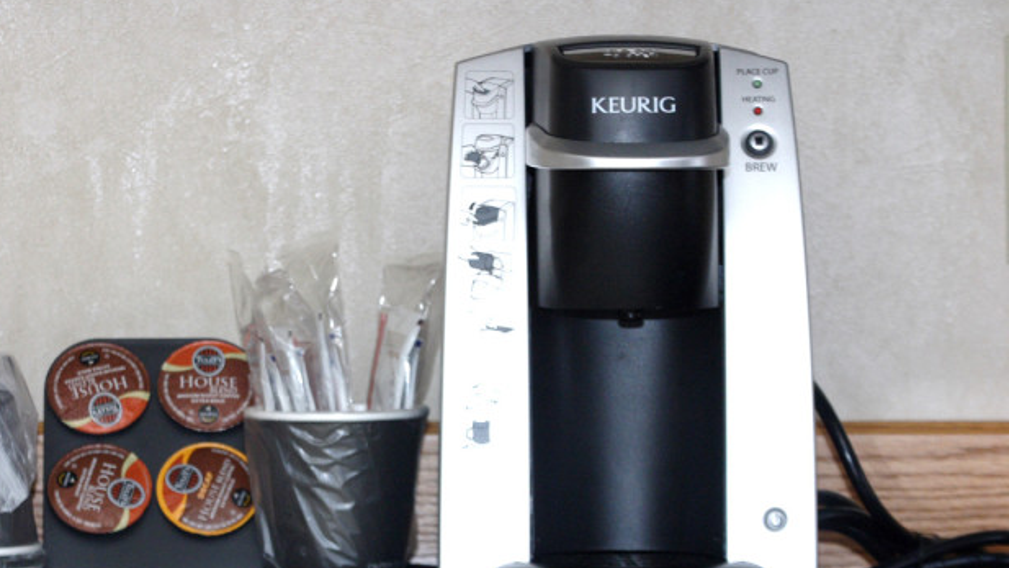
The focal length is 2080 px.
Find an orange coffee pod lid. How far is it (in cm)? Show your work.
Pixel: (97, 388)
Edges: (46, 383), (149, 392)
Size in the image = √((149 − 46)² + (392 − 383)²) = 103 px
Physical size ≈ 5.3 cm
Depth = focal length × physical size / size in the image = 2080 × 5.3 / 103 = 107.0 cm
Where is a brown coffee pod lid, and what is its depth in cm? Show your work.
Pixel: (98, 488)
Edges: (46, 491), (151, 488)
Size in the image = √((151 − 46)² + (491 − 488)²) = 105 px
Physical size ≈ 5.3 cm
Depth = focal length × physical size / size in the image = 2080 × 5.3 / 105 = 105.0 cm
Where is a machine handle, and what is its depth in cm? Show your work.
Pixel: (625, 154)
Edges: (527, 153), (728, 156)
Size in the image = √((728 − 527)² + (156 − 153)²) = 201 px
Physical size ≈ 8.8 cm
Depth = focal length × physical size / size in the image = 2080 × 8.8 / 201 = 91.1 cm
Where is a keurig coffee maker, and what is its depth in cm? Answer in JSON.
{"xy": [627, 347], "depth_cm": 99.0}
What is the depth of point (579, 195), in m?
0.924
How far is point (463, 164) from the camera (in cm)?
97.8
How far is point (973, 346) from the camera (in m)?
1.122
